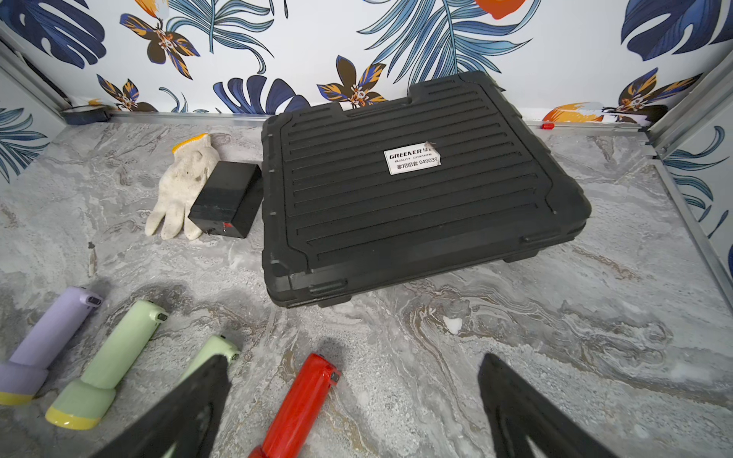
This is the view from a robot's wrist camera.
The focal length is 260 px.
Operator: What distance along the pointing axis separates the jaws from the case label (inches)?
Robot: 10.5 in
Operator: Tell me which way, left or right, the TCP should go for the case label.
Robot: Right
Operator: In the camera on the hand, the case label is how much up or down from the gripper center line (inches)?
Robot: Up: 0.5 in
